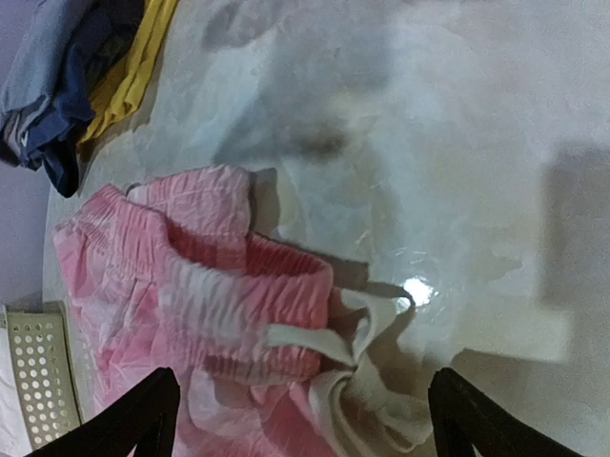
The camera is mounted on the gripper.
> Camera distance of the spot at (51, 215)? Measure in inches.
16.1 inches
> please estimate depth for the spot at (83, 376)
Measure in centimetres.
29.6 centimetres
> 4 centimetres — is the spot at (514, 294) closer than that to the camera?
no
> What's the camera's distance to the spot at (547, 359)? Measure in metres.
0.083 metres
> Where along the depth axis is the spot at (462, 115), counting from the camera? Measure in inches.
4.3 inches
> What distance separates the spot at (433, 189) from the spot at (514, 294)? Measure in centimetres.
4.8 centimetres
